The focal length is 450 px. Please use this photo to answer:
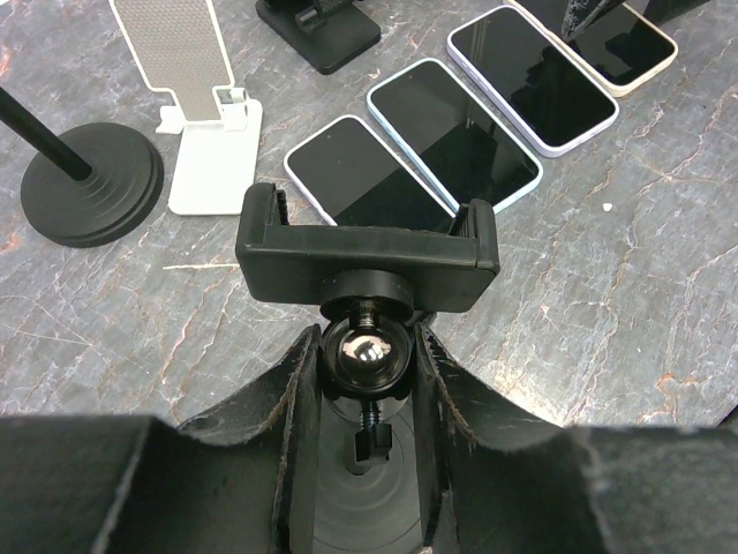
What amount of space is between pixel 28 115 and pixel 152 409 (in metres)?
0.212

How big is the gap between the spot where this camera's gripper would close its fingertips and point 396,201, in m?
0.207

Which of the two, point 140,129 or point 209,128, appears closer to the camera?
point 209,128

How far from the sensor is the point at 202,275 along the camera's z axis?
342 mm

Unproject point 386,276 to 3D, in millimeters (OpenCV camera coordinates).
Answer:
(3, -1, 132)

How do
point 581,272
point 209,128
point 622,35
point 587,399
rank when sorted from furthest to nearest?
point 622,35 → point 209,128 → point 581,272 → point 587,399

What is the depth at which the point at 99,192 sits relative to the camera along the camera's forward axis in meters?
0.351

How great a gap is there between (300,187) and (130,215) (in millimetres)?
135

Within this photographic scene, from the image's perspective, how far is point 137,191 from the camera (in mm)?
354

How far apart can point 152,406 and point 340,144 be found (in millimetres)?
238

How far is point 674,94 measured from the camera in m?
0.374

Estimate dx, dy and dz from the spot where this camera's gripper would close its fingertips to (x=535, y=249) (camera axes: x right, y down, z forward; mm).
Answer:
(120, -40, 184)

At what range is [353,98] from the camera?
391 mm

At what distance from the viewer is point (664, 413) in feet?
0.950

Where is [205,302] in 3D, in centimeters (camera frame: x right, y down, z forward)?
(-12.6, 1.8, 33.4)

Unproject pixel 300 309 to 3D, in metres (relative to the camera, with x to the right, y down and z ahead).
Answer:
(-0.054, 0.023, 0.328)

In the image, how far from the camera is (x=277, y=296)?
0.149 m

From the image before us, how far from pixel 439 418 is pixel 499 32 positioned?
409 mm

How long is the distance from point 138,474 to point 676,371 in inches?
13.65

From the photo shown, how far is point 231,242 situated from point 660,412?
1.060 feet

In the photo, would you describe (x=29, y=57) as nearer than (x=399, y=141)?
No

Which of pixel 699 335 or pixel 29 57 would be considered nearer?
pixel 699 335

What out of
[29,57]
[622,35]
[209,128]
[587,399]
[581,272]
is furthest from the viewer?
[29,57]

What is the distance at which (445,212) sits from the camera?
0.335m

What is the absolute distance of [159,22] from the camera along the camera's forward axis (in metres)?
0.289

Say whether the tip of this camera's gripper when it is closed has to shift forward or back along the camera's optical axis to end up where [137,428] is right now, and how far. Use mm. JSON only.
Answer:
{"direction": "back", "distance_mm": 115}

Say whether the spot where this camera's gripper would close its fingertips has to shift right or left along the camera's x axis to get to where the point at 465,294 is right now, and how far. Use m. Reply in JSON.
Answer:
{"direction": "right", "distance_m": 0.030}
